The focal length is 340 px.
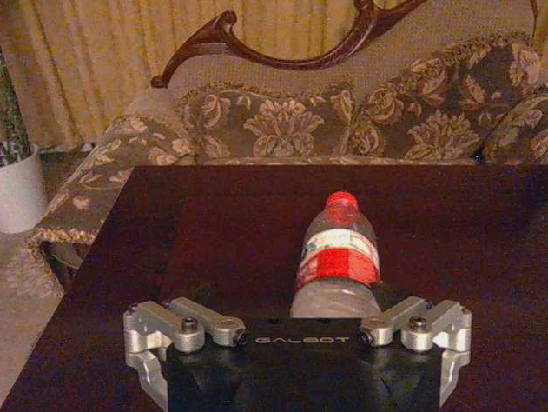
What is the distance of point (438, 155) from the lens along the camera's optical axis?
1.399 m

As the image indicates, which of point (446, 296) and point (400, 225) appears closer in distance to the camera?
point (446, 296)

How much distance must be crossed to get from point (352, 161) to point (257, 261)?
1.115 metres

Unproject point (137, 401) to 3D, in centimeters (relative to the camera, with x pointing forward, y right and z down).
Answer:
(22.1, -8.9, 12.8)

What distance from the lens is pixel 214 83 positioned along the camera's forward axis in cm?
132.5

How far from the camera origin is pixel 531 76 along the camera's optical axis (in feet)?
4.361

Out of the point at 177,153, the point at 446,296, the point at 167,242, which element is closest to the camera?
the point at 446,296

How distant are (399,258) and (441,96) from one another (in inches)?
49.29

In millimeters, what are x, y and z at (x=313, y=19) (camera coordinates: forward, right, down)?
(1905, 219, -1040)

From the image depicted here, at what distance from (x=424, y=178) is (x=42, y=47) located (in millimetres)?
2146

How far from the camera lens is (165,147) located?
3.558 feet

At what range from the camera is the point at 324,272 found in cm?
23.9

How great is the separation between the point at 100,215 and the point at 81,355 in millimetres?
578

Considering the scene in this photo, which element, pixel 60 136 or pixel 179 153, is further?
pixel 60 136

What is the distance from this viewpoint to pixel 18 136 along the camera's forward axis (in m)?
1.494

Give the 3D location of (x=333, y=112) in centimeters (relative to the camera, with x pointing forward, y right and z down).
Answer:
(138.0, 23.9, -37.7)

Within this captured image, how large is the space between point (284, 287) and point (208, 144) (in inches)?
43.74

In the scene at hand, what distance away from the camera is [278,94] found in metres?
1.384

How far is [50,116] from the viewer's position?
79.67 inches

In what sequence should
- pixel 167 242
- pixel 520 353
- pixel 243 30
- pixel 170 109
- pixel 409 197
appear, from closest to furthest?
pixel 520 353, pixel 167 242, pixel 409 197, pixel 170 109, pixel 243 30

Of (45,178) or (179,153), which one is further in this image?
(45,178)

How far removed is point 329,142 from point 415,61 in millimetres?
483

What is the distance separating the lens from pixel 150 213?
1.255ft
